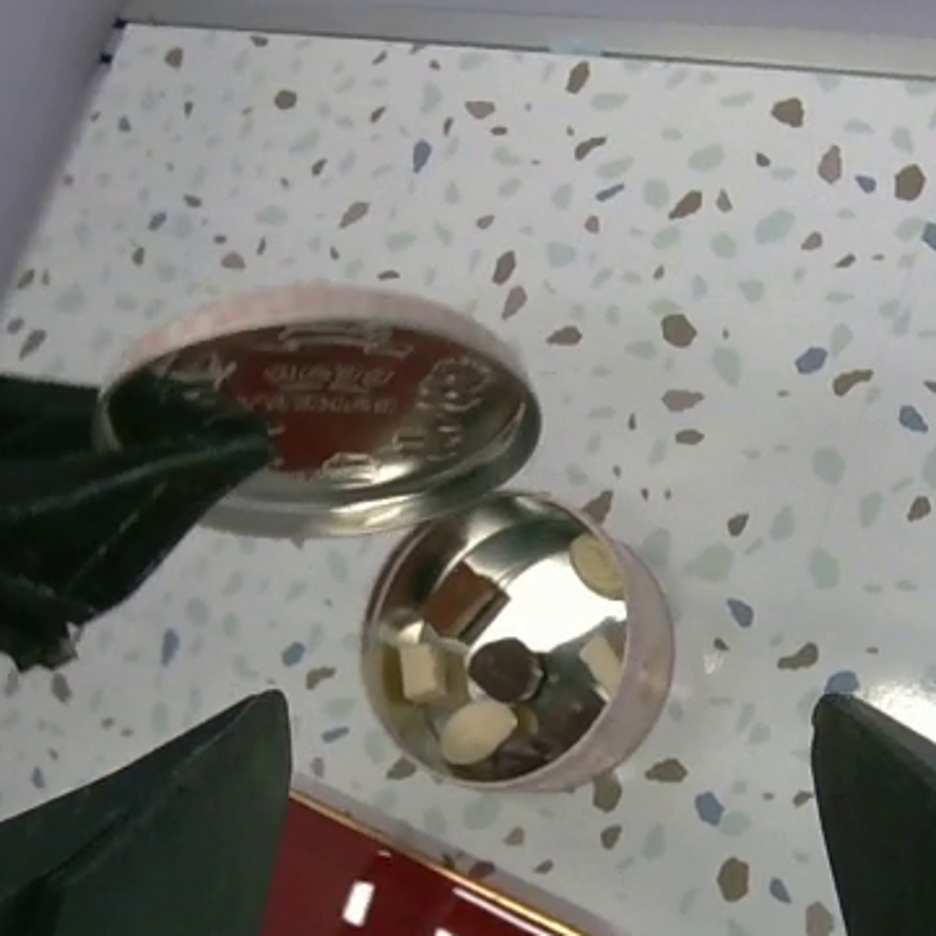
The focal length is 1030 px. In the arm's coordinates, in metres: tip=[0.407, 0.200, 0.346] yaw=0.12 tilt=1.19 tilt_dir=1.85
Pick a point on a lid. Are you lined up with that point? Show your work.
Lid: at (401, 412)
Going straight down, the gripper lands at: (838, 831)
Offset right in the picture: about -0.097 m
Offset up in the picture: about 0.120 m
Picture right, in the arm's axes = (cos(yaw), sin(yaw)) = (cos(0.12), sin(0.12)) = (0.993, 0.120)
Picture up, in the arm's axes = (-sin(yaw), cos(yaw)) = (-0.120, 0.993)
Move = offset right * picture right + offset up * picture up = -0.097 * (0.993, 0.120) + 0.120 * (-0.120, 0.993) = (-0.111, 0.108) m
Target = tip + move = (0.407, 0.200) + (-0.111, 0.108) = (0.296, 0.308) m
Length of the move = sqrt((-0.111)^2 + 0.108^2) = 0.155 m
Lined up (within 0.02 m)? 0.155 >= 0.02, so no
